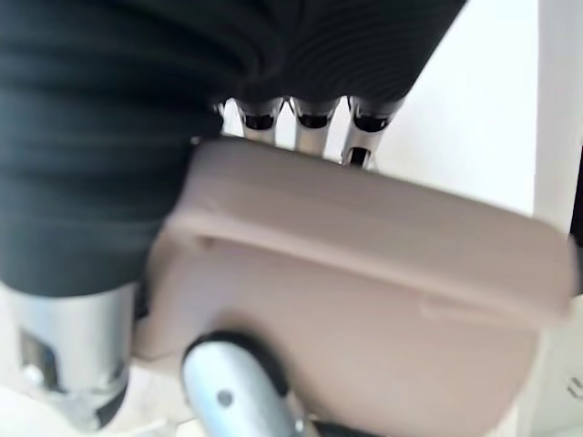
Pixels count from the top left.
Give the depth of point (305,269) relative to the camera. 0.07 m
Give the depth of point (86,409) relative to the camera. 0.08 m
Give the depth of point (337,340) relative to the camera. 0.08 m
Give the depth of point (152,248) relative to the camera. 0.07 m
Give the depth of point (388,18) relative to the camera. 0.06 m
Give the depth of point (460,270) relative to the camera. 0.06 m
